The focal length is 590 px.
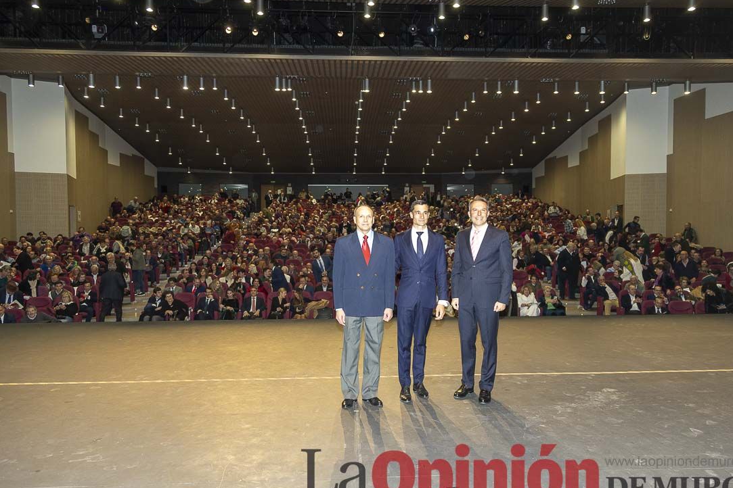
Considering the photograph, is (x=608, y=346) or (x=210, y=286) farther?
(x=210, y=286)

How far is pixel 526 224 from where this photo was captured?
19.6m

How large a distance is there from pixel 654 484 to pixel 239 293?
301 inches

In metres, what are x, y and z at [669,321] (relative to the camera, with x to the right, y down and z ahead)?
(3.68, 0.94, 7.10)

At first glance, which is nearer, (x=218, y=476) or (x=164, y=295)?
(x=218, y=476)

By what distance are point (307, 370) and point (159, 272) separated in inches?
420

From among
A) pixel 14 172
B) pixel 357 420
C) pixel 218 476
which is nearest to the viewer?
pixel 218 476

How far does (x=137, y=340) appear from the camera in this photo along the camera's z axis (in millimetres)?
6354

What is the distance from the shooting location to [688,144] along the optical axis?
18539mm

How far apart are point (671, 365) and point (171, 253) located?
46.5 feet

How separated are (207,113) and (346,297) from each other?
21777mm

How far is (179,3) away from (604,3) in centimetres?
956

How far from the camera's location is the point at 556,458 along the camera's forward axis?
320 centimetres

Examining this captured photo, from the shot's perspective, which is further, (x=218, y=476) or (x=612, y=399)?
(x=612, y=399)

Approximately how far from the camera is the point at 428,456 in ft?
10.7

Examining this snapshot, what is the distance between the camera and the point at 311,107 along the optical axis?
2312 centimetres

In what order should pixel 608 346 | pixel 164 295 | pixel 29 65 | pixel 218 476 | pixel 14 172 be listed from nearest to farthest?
pixel 218 476 → pixel 608 346 → pixel 164 295 → pixel 29 65 → pixel 14 172

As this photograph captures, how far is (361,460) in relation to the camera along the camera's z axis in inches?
127

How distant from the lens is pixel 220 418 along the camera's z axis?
389cm

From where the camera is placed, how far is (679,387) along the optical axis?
443 cm

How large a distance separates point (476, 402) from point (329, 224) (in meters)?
16.3

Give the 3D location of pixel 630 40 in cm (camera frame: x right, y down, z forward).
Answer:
(694, -537, 1540)

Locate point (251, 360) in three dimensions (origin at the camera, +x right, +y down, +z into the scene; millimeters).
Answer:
(-1058, 1074, 5432)
